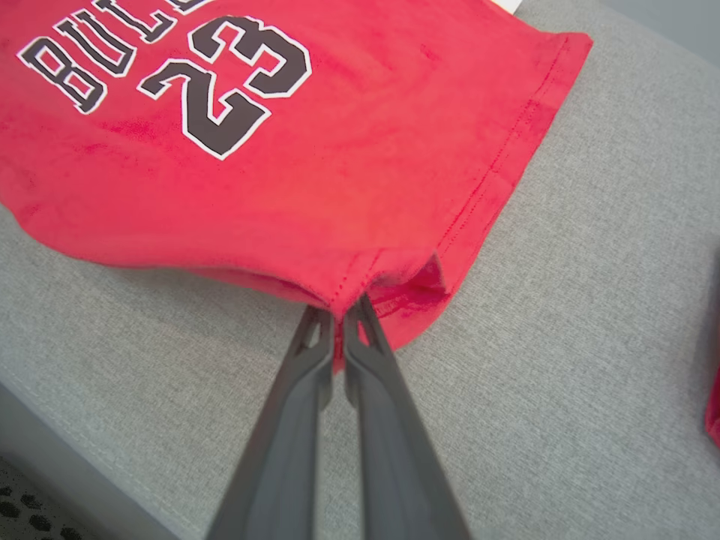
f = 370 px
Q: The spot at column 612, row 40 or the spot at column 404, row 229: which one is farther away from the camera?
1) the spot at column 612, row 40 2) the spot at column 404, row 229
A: 1
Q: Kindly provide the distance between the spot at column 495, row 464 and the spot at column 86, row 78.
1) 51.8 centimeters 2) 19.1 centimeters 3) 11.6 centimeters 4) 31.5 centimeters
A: 4
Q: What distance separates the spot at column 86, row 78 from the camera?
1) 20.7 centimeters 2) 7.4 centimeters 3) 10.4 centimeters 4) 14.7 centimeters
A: 1
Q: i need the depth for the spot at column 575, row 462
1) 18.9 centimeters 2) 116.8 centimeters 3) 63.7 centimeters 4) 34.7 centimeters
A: 1
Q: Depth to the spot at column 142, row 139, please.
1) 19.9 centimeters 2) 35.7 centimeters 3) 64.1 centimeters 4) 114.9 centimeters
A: 1
